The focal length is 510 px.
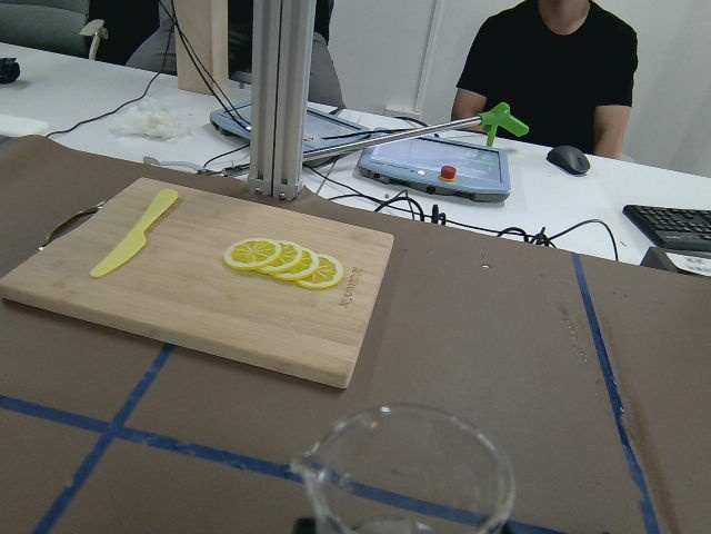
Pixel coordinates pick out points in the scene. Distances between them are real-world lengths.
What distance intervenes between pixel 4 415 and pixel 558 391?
449 millimetres

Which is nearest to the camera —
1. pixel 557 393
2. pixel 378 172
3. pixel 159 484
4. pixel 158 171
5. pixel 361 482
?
pixel 361 482

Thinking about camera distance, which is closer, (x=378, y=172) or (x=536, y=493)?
(x=536, y=493)

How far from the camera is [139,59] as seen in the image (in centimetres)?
142.6

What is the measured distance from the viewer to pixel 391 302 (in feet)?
1.771

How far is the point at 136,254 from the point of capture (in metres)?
0.519

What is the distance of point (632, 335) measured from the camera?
1.796 ft

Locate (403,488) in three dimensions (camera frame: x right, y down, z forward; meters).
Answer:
(0.020, 0.097, 0.223)

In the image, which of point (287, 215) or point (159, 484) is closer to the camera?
point (159, 484)

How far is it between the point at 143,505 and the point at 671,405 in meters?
0.449

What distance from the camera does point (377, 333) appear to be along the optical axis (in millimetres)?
497

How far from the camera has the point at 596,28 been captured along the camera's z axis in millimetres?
1415

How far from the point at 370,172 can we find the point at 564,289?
502 millimetres

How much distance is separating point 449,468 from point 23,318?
409 millimetres

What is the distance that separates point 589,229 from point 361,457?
848mm

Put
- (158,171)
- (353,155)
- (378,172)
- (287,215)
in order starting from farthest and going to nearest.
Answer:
(353,155) → (378,172) → (158,171) → (287,215)

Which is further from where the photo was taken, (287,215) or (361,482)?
(287,215)

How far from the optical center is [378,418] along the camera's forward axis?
24.2cm

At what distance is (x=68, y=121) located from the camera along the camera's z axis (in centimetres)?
104.5

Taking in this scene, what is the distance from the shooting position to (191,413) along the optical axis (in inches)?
15.59

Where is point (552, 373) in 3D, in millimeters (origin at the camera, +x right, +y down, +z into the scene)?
(184, 102, 484)

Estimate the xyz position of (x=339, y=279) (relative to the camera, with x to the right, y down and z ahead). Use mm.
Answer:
(-18, 15, 524)

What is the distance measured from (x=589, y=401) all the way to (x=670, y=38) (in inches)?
91.99
